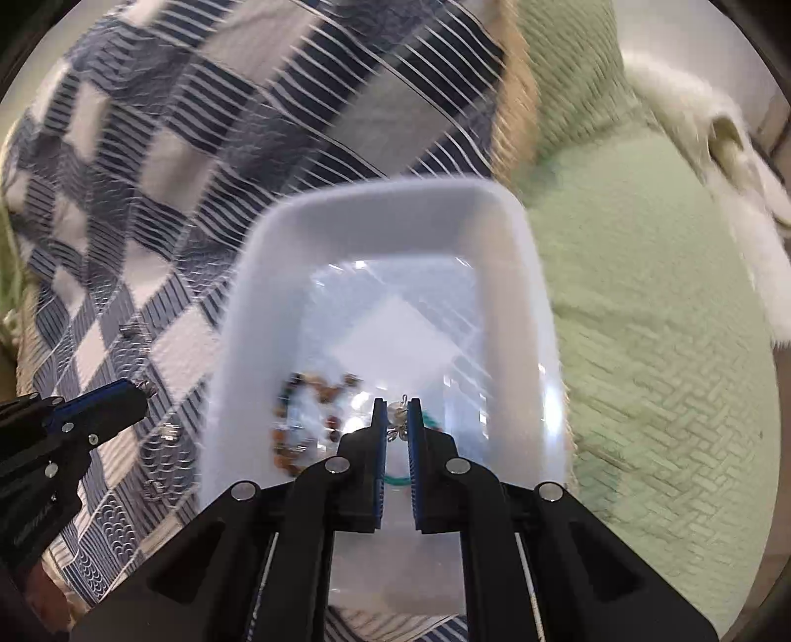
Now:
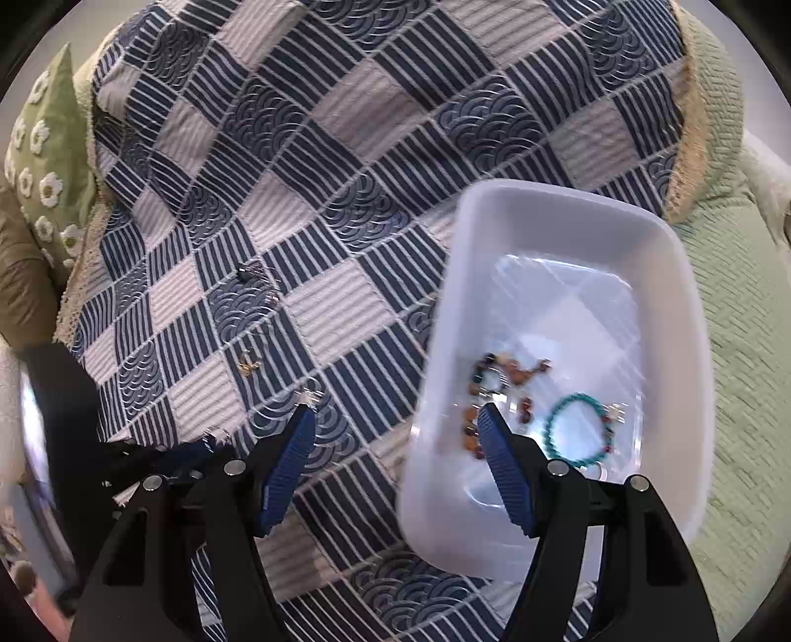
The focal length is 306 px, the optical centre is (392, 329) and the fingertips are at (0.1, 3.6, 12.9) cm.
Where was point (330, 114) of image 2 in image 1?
[150, 183]
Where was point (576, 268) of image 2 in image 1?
[404, 262]
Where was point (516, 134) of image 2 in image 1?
[297, 147]
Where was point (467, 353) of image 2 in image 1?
[272, 376]
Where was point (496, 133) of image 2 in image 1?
[277, 155]
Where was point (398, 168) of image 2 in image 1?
[212, 213]
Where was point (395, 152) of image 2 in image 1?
[204, 199]
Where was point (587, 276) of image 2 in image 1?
[416, 268]
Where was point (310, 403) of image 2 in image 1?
[171, 434]
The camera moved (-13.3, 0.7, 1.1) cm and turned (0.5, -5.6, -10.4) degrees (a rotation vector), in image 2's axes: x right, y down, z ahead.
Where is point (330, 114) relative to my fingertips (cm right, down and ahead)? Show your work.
In image 1: (150, 183)
Lens distortion: too large to triangulate
Depth by eye ≈ 21.4 cm
Right of the camera ≈ -5.4 cm
Down from the camera ≈ -18.7 cm
From the fingertips = (right, down, depth) − fingertips = (-5.4, -18.7, 21.4) − (0.1, 3.6, 12.9) = (-5.5, -22.3, 8.5) cm
Between the fingers? no
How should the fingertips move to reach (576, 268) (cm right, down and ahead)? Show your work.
In image 1: (404, 262)
Lens distortion: too large to triangulate
Depth by eye ≈ 25.4 cm
Right of the camera ≈ 17.8 cm
Down from the camera ≈ -5.9 cm
From the fingertips = (right, down, depth) − fingertips = (17.8, -5.9, 25.4) − (0.1, 3.6, 12.9) = (17.7, -9.5, 12.5) cm
Between the fingers? no
